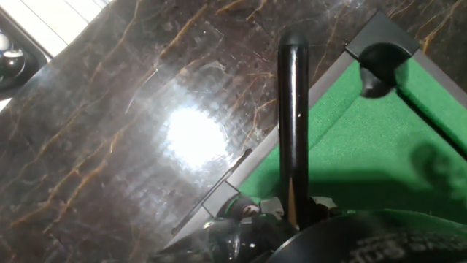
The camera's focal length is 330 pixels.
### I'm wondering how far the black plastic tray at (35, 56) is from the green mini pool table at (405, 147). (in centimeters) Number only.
31.4

